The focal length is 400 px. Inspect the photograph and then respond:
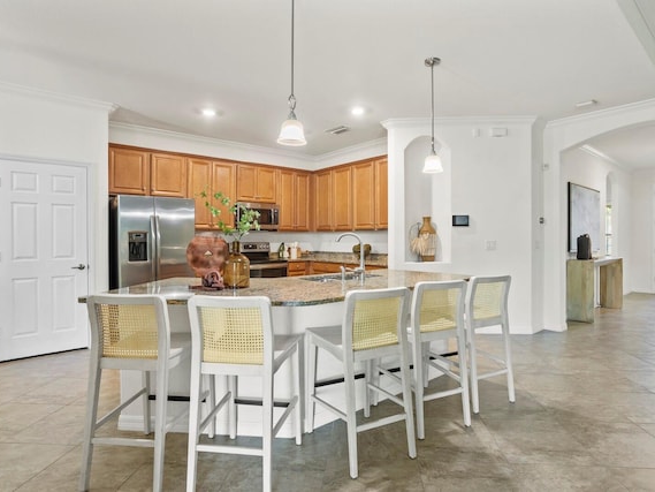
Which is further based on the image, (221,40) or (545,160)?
(545,160)

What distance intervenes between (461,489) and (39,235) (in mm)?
4240

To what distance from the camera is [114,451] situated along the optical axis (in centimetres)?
226

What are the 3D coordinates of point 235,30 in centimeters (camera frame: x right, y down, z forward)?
(-63, -147, 278)

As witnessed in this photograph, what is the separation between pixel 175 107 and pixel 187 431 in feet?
10.9

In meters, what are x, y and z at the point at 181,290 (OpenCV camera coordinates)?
(-0.85, 0.26, 2.38)

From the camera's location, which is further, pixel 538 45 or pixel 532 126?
pixel 532 126

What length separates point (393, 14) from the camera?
8.40 feet

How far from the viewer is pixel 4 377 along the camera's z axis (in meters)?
3.48

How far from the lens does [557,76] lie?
350cm

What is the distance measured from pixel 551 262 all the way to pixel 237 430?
4258mm

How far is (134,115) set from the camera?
15.3 feet

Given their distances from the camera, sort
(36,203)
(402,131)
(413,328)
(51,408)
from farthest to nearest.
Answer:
1. (402,131)
2. (36,203)
3. (51,408)
4. (413,328)

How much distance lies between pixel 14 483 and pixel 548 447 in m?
2.72

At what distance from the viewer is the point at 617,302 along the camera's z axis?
652 cm

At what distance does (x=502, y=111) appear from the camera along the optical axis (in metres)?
4.44

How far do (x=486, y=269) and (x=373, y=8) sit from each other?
329cm

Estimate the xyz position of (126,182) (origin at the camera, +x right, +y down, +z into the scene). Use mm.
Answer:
(-2395, -755, 4899)

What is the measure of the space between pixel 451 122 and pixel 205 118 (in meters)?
2.89

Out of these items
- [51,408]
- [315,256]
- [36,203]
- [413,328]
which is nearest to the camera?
[413,328]

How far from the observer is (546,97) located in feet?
13.1

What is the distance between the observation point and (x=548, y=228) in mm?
4919

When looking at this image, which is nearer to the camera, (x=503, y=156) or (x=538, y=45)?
(x=538, y=45)
